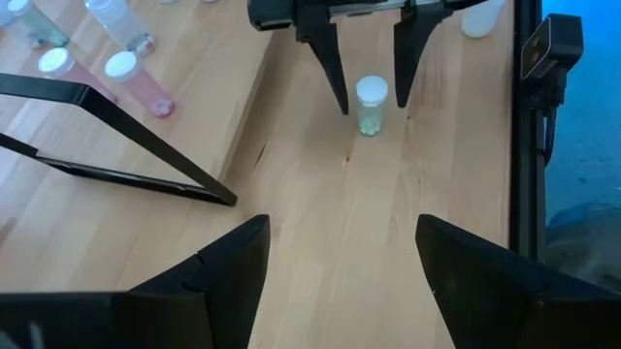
Tell me the along-axis distance from the gripper's tips to the white bottle at (126,22). Use cm. Round it. Spell it out.

Twenty-five centimetres

Estimate how much forward motion is left before the fingertips come level with the black frame rail at (42,88). Use cm. Round it. Spell it out.

Six centimetres

What translation, sideways and vertical only, points the jaws at the white bottle at (126,22) in cm? Round it. Spell it out.

Twenty centimetres left, nine centimetres up

tool tip to the white-topped bottle at (126,72), in tool frame
Use cm. Round it. Spell it out.

Sixteen centimetres left, five centimetres up, sixteen centimetres forward

The black frame rail at (42,88): left or right of the hand?

Left

How much should the hand move up or down, in its own frame, to line up with the black frame rail at (42,88) in cm? Round it. Spell it out.

Four centimetres up

